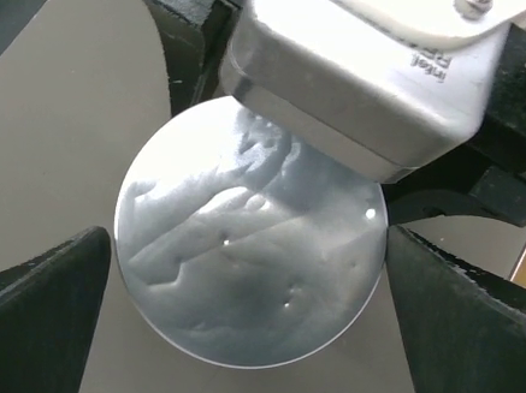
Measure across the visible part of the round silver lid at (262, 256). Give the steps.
Real span: about 8.0 cm
Edge pixels: (127, 176), (358, 313)
Span in pixels = sqrt((358 - 127)^2 + (313 - 176)^2) = 269 px
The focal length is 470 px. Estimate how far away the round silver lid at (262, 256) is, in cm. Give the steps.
Depth = focal length * real span / span in pixels = 470 * 8.0 / 269 = 14.0 cm
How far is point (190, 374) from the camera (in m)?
0.234
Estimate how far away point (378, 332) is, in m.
0.246
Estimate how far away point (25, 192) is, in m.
0.232
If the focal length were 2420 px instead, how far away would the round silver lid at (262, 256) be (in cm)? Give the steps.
Depth = focal length * real span / span in pixels = 2420 * 8.0 / 269 = 72.0 cm
